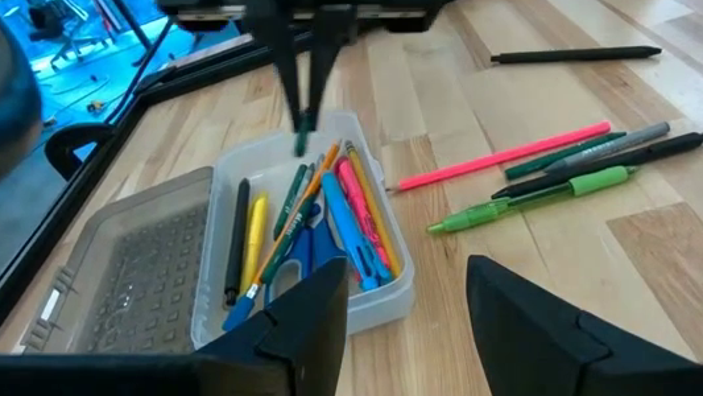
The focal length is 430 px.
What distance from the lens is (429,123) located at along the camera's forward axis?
39.2 centimetres

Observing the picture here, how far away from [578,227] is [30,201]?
3267 millimetres

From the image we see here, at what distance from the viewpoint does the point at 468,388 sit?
0.210 m

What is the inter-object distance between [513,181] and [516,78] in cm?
14.5

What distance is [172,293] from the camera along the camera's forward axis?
0.333 meters

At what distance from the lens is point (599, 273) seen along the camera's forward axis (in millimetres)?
230

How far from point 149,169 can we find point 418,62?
339 mm

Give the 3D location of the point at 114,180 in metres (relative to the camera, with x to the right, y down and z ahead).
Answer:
(-0.286, -0.021, 0.526)

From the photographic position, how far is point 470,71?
0.437 metres

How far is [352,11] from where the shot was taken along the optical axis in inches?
10.91

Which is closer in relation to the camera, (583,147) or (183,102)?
(583,147)

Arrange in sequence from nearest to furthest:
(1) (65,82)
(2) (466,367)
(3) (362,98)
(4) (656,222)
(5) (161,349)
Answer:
1. (2) (466,367)
2. (4) (656,222)
3. (5) (161,349)
4. (3) (362,98)
5. (1) (65,82)

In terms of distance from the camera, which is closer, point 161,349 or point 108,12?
point 161,349

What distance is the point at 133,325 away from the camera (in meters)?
0.321

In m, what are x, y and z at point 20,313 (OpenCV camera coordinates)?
(-0.290, 0.101, 0.383)

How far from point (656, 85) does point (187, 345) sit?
0.400 metres

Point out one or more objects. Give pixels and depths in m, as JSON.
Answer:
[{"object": "pink pen", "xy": [500, 160], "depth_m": 0.320}, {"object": "green marker", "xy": [525, 199], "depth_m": 0.281}]

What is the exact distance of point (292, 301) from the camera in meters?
0.079
